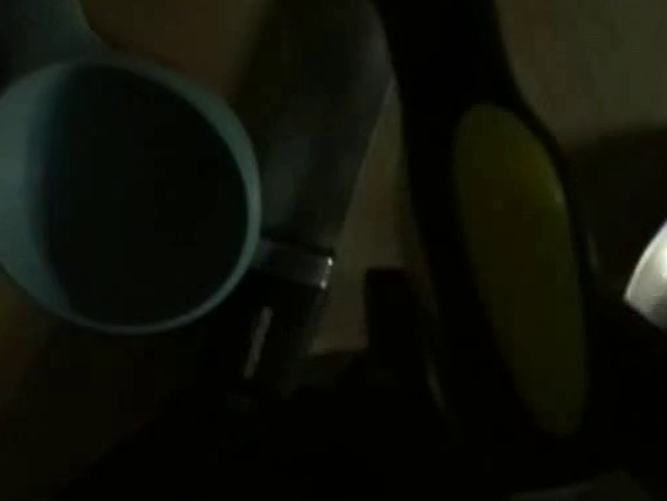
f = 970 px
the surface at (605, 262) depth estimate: 0.25 metres
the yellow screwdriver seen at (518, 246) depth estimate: 0.14 metres
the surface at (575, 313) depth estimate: 0.14 metres
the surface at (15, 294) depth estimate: 0.28 metres
